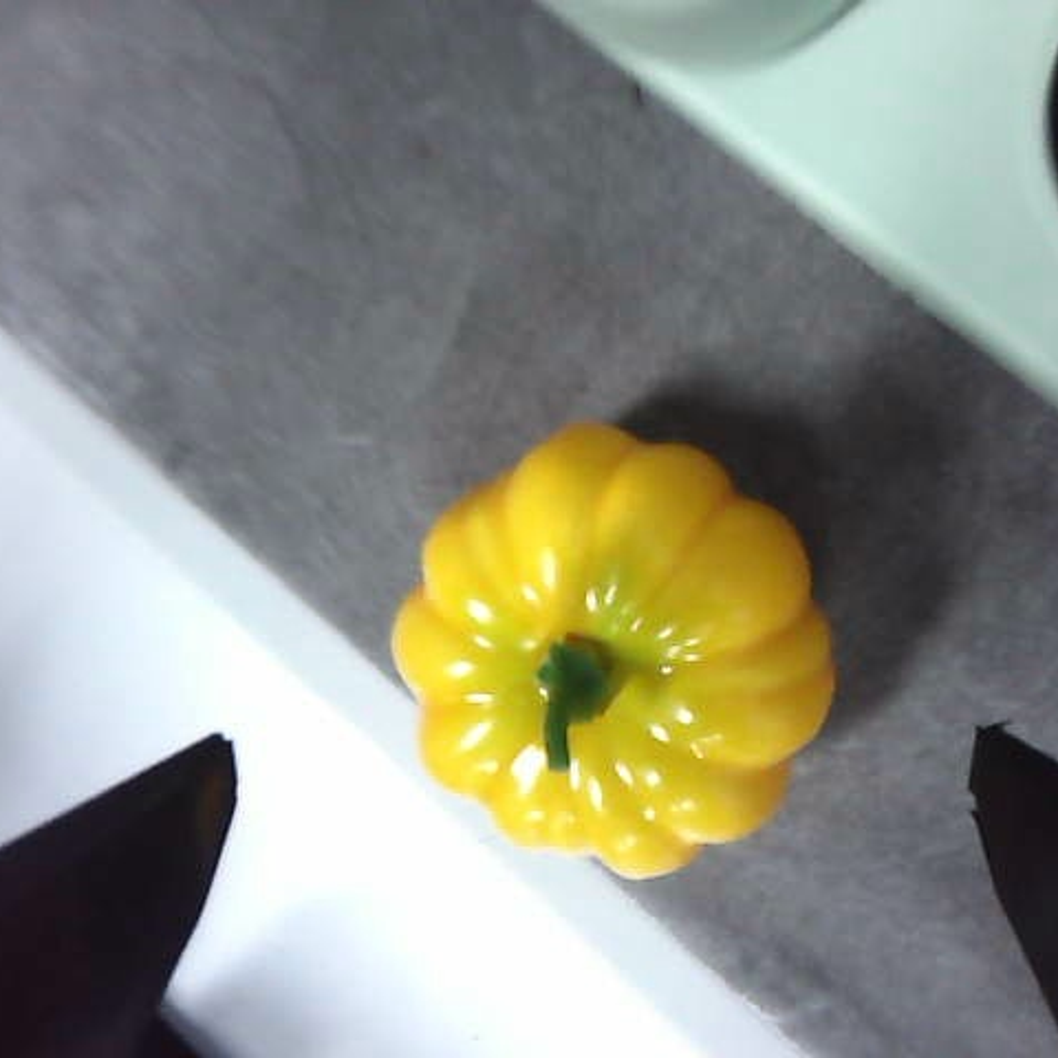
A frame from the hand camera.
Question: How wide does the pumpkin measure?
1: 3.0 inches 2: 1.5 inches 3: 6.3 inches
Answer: 1

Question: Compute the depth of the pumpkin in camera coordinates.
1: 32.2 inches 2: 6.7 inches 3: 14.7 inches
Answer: 2

